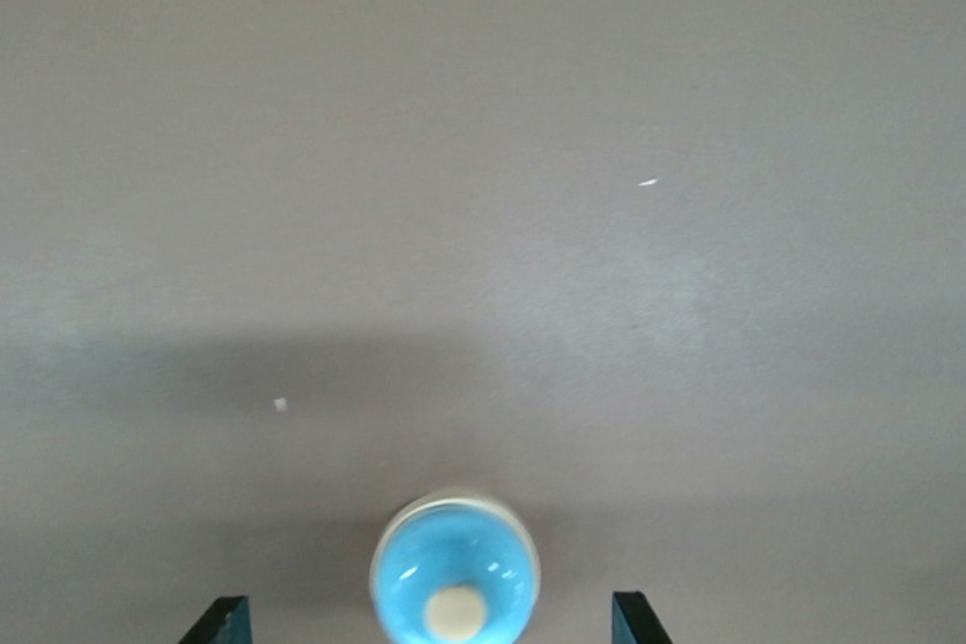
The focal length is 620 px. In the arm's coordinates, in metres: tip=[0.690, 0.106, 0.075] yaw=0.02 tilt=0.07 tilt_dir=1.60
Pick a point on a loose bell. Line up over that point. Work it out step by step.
Loose bell: pixel (456, 581)
Spot straight below the gripper: (439, 550)
Error right in the picture ≈ 0.006 m
Error up in the picture ≈ -0.009 m
Picture right, in the arm's axes = (cos(yaw), sin(yaw)) = (cos(0.02), sin(0.02)) = (1.000, 0.020)
Picture up, in the arm's axes = (-sin(yaw), cos(yaw)) = (-0.020, 1.000)
Move = error right · picture right + error up · picture up = 0.006 · (1.000, 0.020) + (-0.009) · (-0.020, 1.000) = (0.006, -0.009) m
Goal = tip + move = (0.690, 0.106) + (0.006, -0.009) = (0.696, 0.097) m
Distance to move = √(0.006² + (-0.009)²) = 0.011 m
Already lined up (within 0.02 m)? 0.011 < 0.02, so yes
